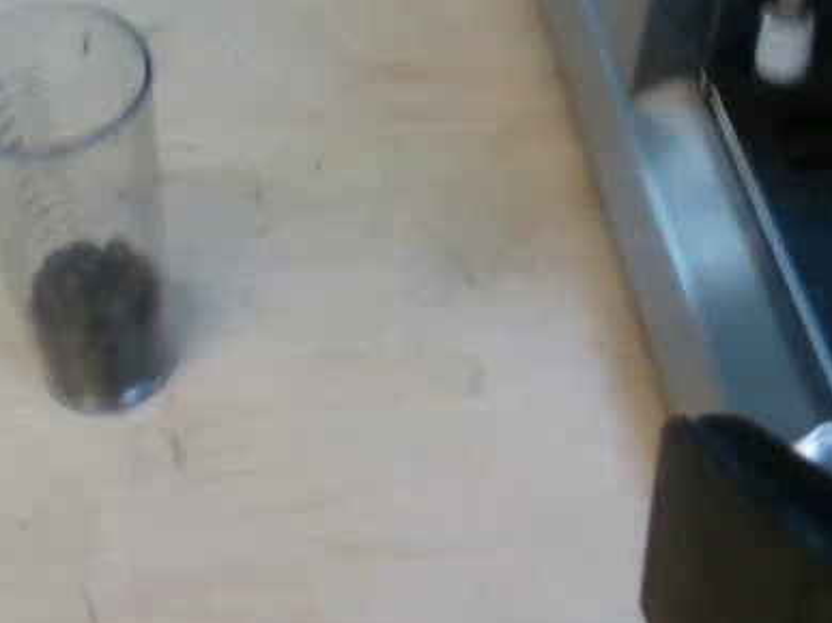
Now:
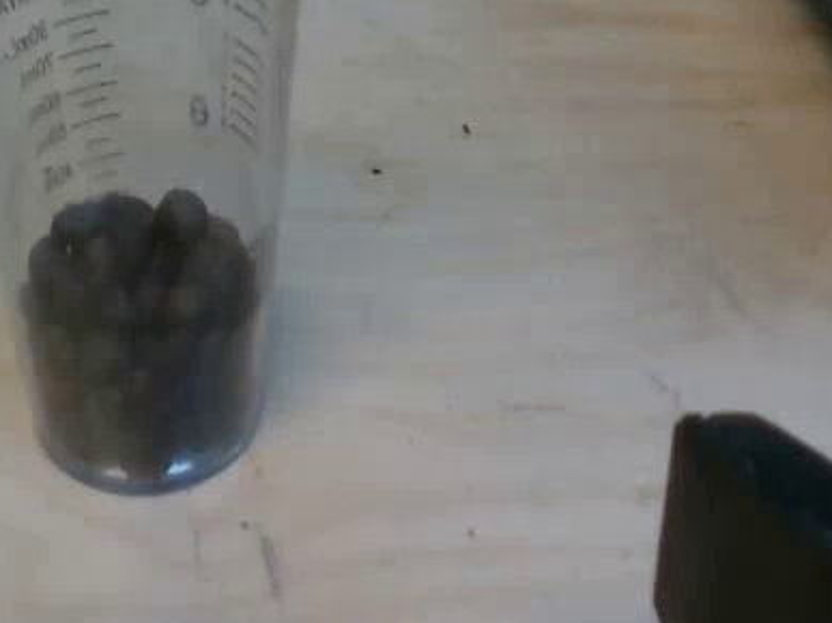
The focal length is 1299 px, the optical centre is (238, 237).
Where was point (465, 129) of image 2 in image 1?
[318, 163]
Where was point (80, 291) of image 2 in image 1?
[58, 312]
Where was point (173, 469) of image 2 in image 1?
[123, 399]
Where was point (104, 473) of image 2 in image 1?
[84, 404]
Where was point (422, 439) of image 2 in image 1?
[270, 373]
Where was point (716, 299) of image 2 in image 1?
[459, 276]
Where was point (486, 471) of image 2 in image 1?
[305, 391]
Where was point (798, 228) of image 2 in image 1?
[519, 225]
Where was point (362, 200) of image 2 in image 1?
[246, 219]
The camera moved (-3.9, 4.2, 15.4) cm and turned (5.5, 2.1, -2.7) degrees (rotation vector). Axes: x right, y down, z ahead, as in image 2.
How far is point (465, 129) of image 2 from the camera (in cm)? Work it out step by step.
Same point in image 1: (318, 163)
Lens distortion: small
Without the rotation = (318, 163) rotated by (-5.5, -2.1, 2.7) degrees = (271, 291)
Disparity in x = 271 − 465 = -194 px
Pixels from centre = 271 − 238 = 33 px
Depth = (focal length × move right − pixels from centre × move ahead) ÷ disparity = (1299 × (-3.9) − 33 × 15.4) ÷ (-194) = (-5066.1 − 508.2) ÷ (-194) = -5574.3 ÷ (-194) = 28.7 cm
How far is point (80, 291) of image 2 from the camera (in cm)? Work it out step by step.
Same point in image 1: (58, 312)
Lens distortion: small
Without the rotation = (58, 312) rotated by (-5.5, -2.1, 2.7) degrees = (1, 429)
Disparity in y = 429 − 291 = 138 px
Pixels from centre = 429 − 237 = 192 px
Depth = (focal length × move down − pixels from centre × move ahead) ÷ disparity = (1299 × 4.2 − 192 × 15.4) ÷ 138 = (5455.8 − 2956.8) ÷ 138 = 2499 ÷ 138 = 18.1 cm
